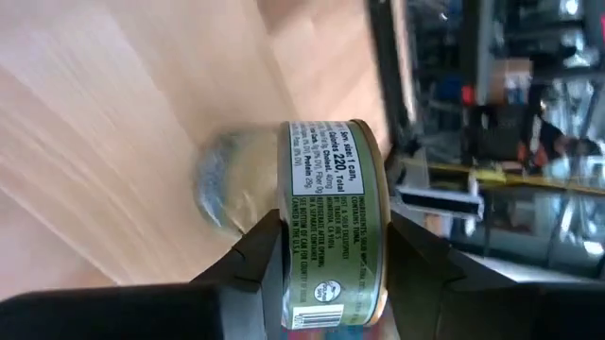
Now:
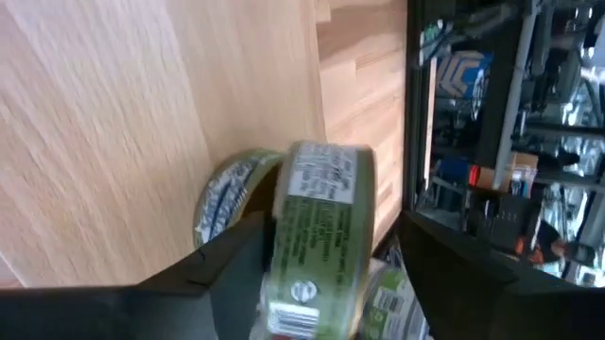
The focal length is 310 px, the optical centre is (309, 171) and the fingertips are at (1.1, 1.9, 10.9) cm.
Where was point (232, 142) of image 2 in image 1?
[206, 124]
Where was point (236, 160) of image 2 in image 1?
[213, 138]
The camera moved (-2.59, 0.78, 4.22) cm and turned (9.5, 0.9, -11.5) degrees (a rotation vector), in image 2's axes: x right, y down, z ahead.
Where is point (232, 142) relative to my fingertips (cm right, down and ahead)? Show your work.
In image 1: (206, 124)
Lens distortion: small
Corrected for the turn = (206, 124) rotated by (-9.5, -0.9, 11.5) degrees = (209, 156)
Parallax in x = 209 − 232 = -23 px
Pixels from centre = 209 − 309 = -100 px
Depth = (focal length × move right − pixels from centre × move ahead) / parallax = (310 × (-2.59) − (-100) × 4.22) / (-23) = (-802.9 − (-422)) / (-23) = -380.9 / (-23) = 16.6 cm
Right of the camera = (x − centre x) × depth / focal length = (232 − 309) × 16.6 / 310 = -4.1 cm
Down from the camera = (y − centre y) × depth / focal length = (142 − 171) × 16.6 / 310 = -1.6 cm
From the fingertips = (right, down, depth) − fingertips = (-4.1, -1.6, 16.6) − (1.1, 1.9, 10.9) = (-5.2, -3.5, 5.7) cm
Between the fingers? no
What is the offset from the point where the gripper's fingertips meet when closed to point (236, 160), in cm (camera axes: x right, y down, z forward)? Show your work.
In image 1: (213, 138)
Lens distortion: small
Corrected for the turn = (213, 138) rotated by (-9.5, -0.9, 11.5) degrees = (212, 170)
Parallax in x = 212 − 236 = -24 px
Pixels from centre = 212 − 309 = -97 px
Depth = (focal length × move right − pixels from centre × move ahead) / parallax = (310 × (-2.59) − (-97) × 4.22) / (-24) = (-802.9 − (-409.34)) / (-24) = -393.56 / (-24) = 16.4 cm
Right of the camera = (x − centre x) × depth / focal length = (236 − 309) × 16.4 / 310 = -3.9 cm
Down from the camera = (y − centre y) × depth / focal length = (160 − 171) × 16.4 / 310 = -0.6 cm
From the fingertips = (right, down, depth) − fingertips = (-3.9, -0.6, 16.4) − (1.1, 1.9, 10.9) = (-5.0, -2.5, 5.5) cm
Between the fingers? no
